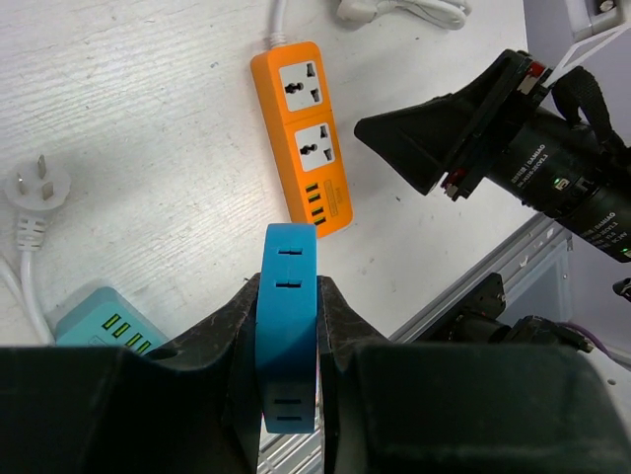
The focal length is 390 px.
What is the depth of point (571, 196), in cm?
24.4
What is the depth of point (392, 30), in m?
0.38
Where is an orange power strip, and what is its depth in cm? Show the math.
Position in the image: (288, 73)
Endpoints: (282, 46), (330, 232)
Size in pixels = √((330 − 282)² + (232 − 46)²) = 192 px
True size ≈ 15.8 cm
Distance from the camera = focal length × true size / size in pixels = 390 × 15.8 / 192 = 32.1 cm
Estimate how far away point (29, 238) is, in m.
0.24
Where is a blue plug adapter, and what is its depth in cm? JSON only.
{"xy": [104, 320], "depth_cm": 26.5}
